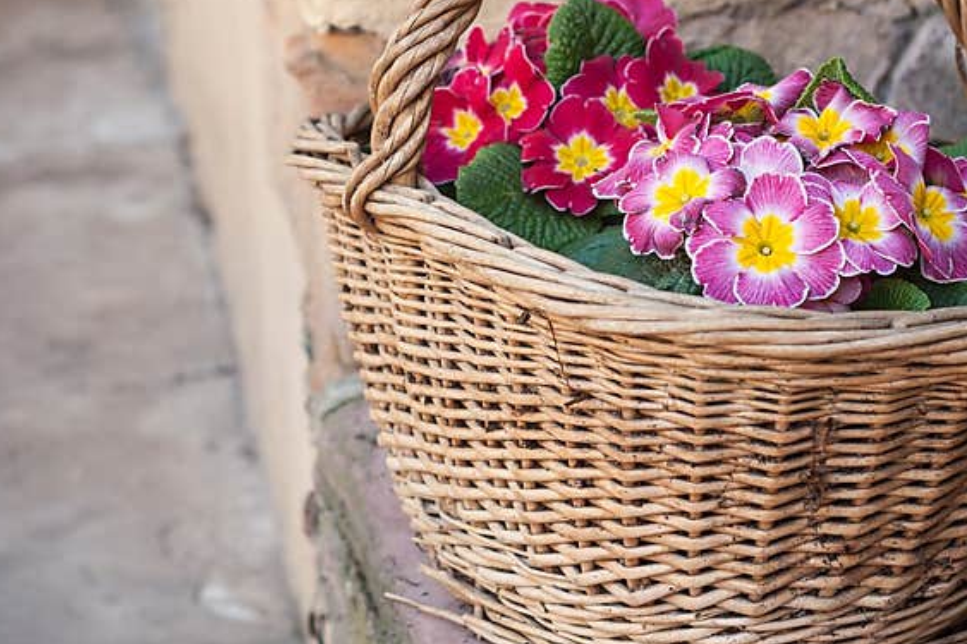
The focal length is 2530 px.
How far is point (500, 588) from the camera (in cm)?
83.7
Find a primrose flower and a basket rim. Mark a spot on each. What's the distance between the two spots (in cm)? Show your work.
Primrose flower: at (766, 246), depth: about 75.2 cm
Basket rim: at (777, 327), depth: about 72.1 cm
Difference across the image: about 2.4 cm
Depth difference = 75.2 - 72.1 = 3.1 cm
Distance = sqrt(difference across the image^2 + depth difference^2) = sqrt(2.4^2 + 3.1^2) = 3.9 cm
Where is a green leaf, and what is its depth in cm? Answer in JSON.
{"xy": [516, 201], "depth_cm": 81.6}
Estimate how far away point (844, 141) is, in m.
0.778
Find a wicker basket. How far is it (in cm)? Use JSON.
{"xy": [706, 406], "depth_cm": 74.6}
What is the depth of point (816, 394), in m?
0.738
